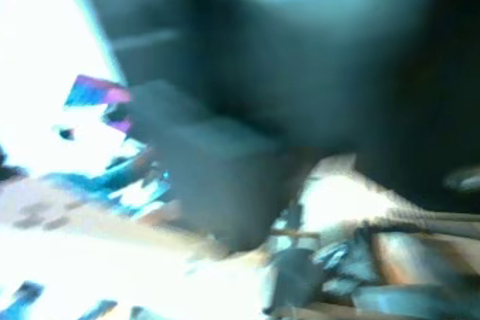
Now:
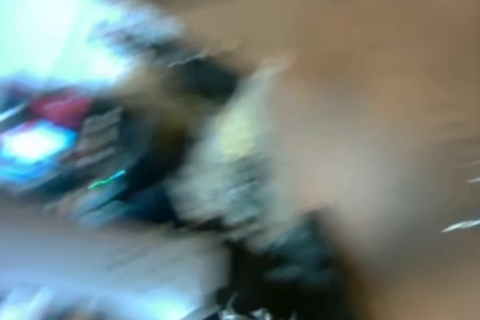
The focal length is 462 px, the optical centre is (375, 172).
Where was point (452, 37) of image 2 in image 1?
out of view
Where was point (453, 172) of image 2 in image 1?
out of view
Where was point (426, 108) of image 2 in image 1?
out of view
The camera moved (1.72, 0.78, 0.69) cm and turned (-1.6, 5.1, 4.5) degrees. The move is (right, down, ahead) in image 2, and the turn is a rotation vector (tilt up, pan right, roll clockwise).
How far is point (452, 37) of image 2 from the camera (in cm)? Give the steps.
In image 1: out of view, so can't triangulate
Estimated depth ≈ 50.1 cm
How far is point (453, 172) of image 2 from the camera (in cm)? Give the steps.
In image 1: out of view, so can't triangulate
Estimated depth ≈ 43.4 cm
